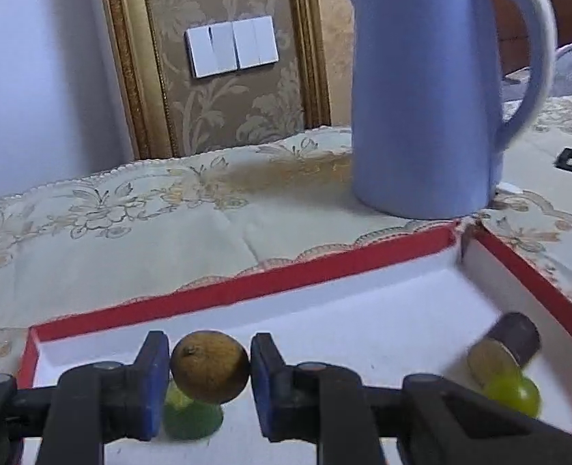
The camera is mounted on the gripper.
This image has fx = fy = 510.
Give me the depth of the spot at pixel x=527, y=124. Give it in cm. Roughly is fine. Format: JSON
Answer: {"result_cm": 41}
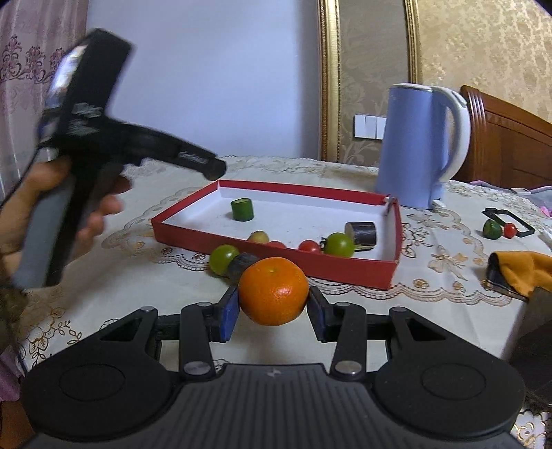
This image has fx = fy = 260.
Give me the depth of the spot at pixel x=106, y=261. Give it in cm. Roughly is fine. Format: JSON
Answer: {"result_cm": 30}
